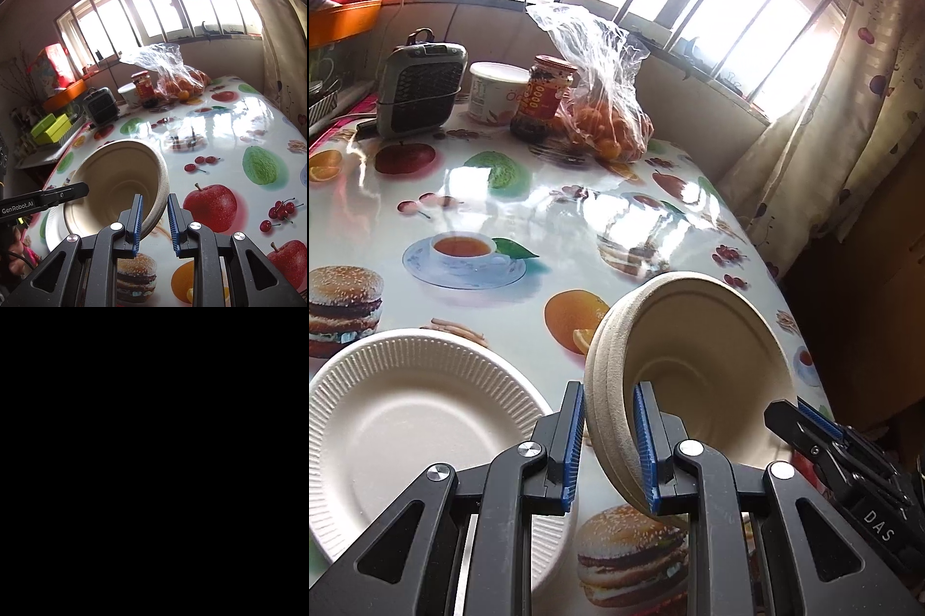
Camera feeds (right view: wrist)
Please tell me the depth of the tilted beige paper bowl at <702, 358> as seen from the camera. Answer: 184 mm
the depth at the white ribbed paper plate at <412, 426>? Answer: 137 mm
Range to the surface at <704, 136>? Answer: 708 mm
